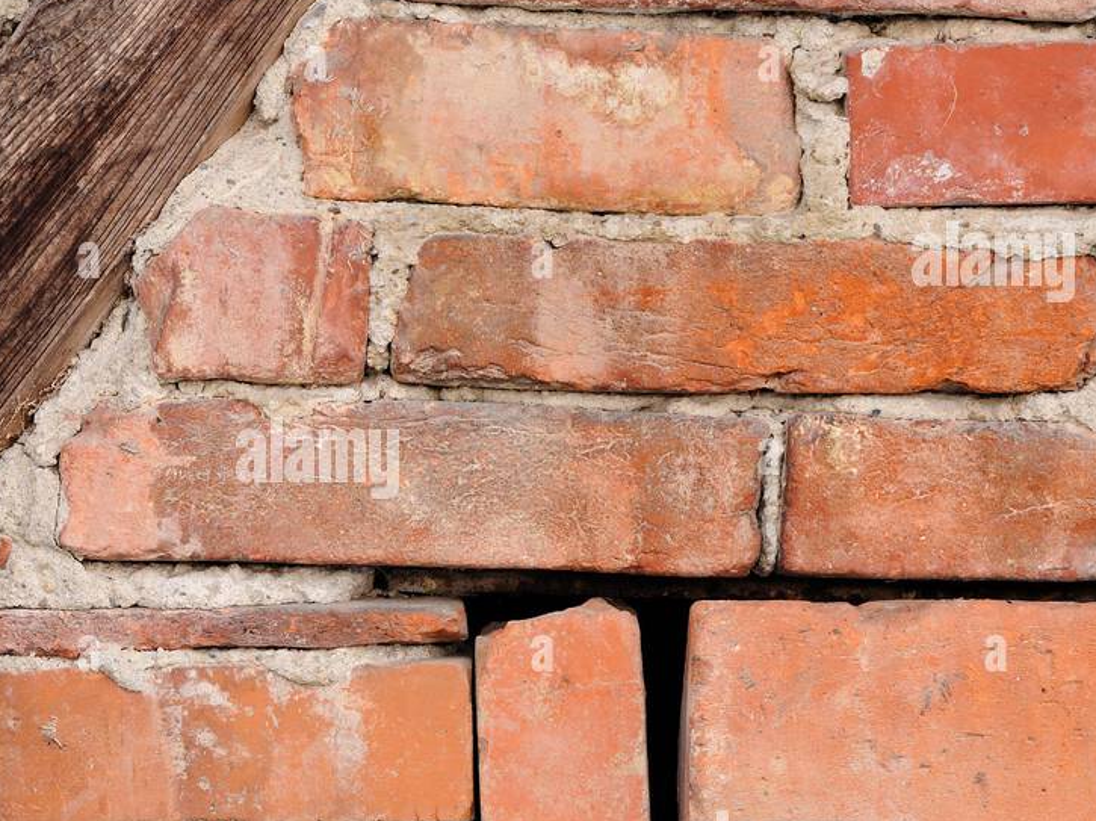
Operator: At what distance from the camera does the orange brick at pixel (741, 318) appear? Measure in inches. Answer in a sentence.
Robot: In camera coordinates, the orange brick at pixel (741, 318) has a depth of 34.7 inches.
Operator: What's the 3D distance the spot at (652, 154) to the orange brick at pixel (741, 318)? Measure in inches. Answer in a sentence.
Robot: From the spot at (652, 154) to the orange brick at pixel (741, 318) it is 2.8 inches.
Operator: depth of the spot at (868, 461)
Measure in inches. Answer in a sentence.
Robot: The camera depth at the spot at (868, 461) is 34.6 inches.
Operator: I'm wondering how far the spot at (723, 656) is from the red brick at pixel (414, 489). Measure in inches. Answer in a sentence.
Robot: The segment joining the red brick at pixel (414, 489) and the spot at (723, 656) has a length of 5.3 inches.
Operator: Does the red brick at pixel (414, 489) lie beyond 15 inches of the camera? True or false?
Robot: true
